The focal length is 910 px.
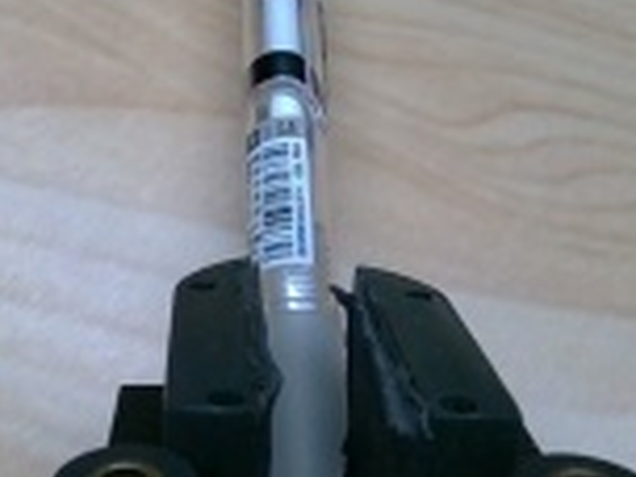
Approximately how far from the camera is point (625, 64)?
0.172 metres

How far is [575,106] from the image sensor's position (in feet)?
0.538

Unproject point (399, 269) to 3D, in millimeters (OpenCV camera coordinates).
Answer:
(12, 5, 141)

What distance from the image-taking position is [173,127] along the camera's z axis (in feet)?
0.495

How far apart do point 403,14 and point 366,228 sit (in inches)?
1.90

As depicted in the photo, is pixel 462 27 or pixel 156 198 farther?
pixel 462 27

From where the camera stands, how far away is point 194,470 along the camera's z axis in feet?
0.242

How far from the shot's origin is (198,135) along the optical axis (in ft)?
0.494

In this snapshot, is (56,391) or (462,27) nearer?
(56,391)

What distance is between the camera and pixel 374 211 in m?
0.146

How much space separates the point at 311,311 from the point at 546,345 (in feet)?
0.167

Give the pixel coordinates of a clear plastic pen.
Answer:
(282,127)

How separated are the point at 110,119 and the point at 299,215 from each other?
0.056m

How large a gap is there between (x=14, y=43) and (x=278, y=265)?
0.268 ft

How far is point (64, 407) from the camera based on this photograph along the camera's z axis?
0.398 ft

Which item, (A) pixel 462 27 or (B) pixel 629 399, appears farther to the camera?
(A) pixel 462 27

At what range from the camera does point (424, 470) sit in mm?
74

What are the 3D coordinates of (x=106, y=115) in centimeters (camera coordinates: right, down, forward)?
(-3.5, -2.0, 15.1)
